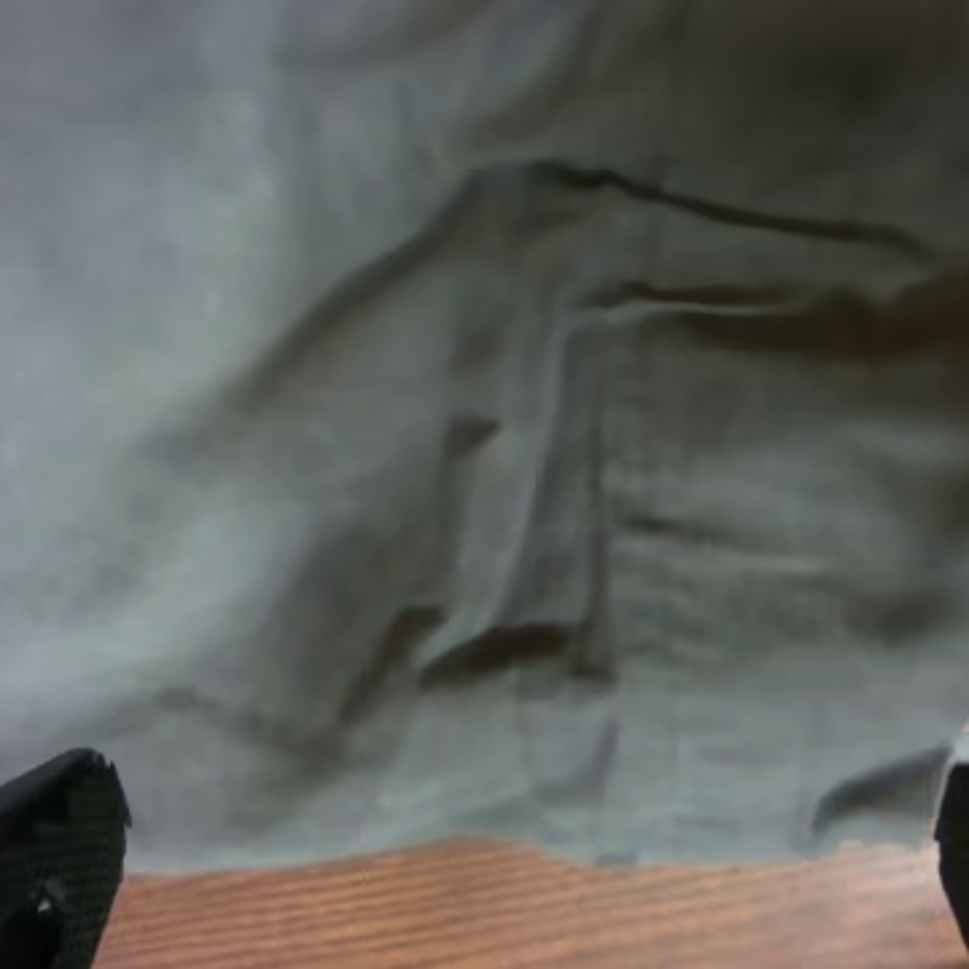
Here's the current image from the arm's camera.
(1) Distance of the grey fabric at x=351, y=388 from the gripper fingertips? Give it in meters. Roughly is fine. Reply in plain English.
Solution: Straight-line range from the fingertips to the grey fabric at x=351, y=388: 0.06 m.
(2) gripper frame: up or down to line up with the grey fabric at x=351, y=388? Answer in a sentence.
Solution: In the tool frame, the vertical direction toward the grey fabric at x=351, y=388 is up.
